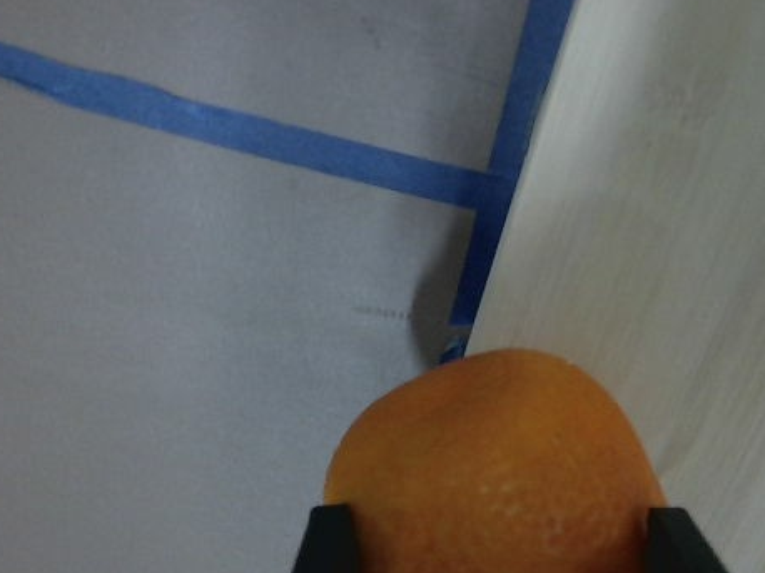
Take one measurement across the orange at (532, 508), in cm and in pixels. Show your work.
Actual span ≈ 5.6 cm
Edge pixels: (353, 508), (648, 508)
Apparent span = 648 - 353 = 295 px
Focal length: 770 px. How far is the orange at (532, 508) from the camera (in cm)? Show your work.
Depth = focal length × actual span / apparent span = 770 × 5.6 / 295 = 14.6 cm
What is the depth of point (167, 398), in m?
0.220
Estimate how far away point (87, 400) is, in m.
0.224
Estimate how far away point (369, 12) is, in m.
0.172
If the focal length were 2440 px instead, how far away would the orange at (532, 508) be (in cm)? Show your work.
Depth = focal length × actual span / apparent span = 2440 × 5.6 / 295 = 46.3 cm
